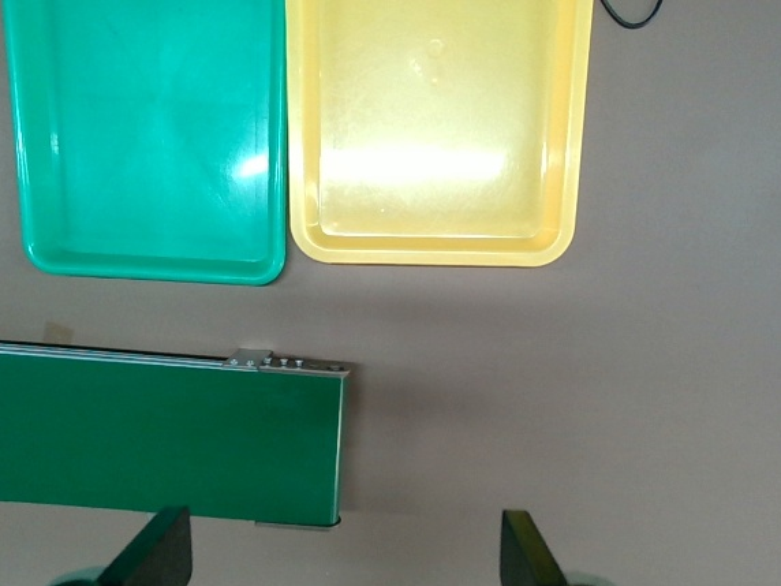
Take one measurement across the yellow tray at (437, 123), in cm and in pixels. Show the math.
Actual size ≈ 26.4 cm
Edges: (290, 133), (582, 133)
Apparent size = 582 − 290 = 292 px
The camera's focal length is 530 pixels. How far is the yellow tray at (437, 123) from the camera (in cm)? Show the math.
Depth = focal length × actual size ÷ apparent size = 530 × 26.4 ÷ 292 = 47.9 cm
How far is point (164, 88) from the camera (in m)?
0.496
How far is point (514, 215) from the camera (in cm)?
51.4
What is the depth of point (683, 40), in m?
0.482
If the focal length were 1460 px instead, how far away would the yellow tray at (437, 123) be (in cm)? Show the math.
Depth = focal length × actual size ÷ apparent size = 1460 × 26.4 ÷ 292 = 132.0 cm
